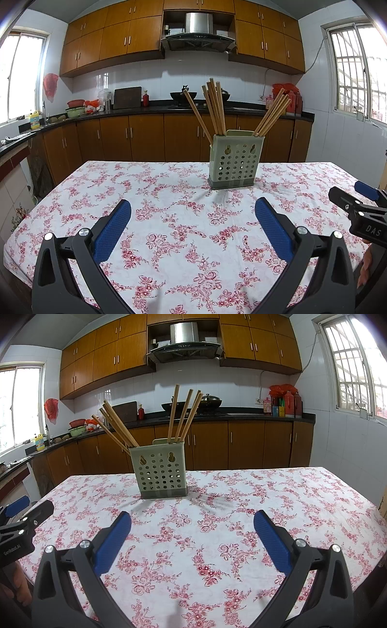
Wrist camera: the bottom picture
Comparing the spot at pixel (214, 413) with the floral tablecloth at (242, 507), the object at greater depth is the spot at pixel (214, 413).
The camera is separated from the pale green perforated utensil holder at (161, 470) by 357mm.
Looking at the spot at pixel (300, 385) and the spot at pixel (76, 528), the camera sits closer to the spot at pixel (76, 528).
In this image, the depth of the spot at pixel (68, 443) is roughly 1360mm.
The spot at pixel (111, 500) sits 378mm from the camera.
From where the picture was taken, the spot at pixel (184, 538) is about 253mm away.
